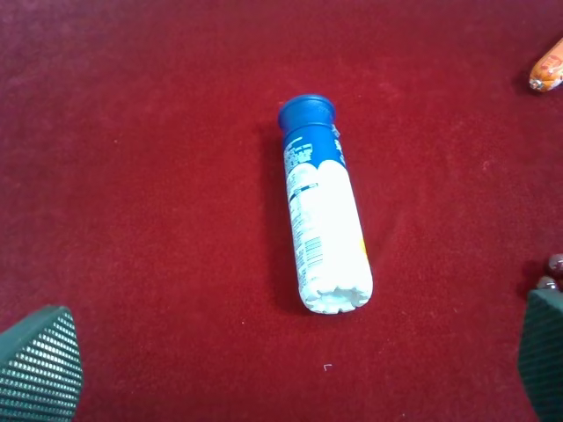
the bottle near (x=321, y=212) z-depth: 14.7 in.
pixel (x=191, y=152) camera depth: 18.4 in.
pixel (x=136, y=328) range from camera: 14.9 in.
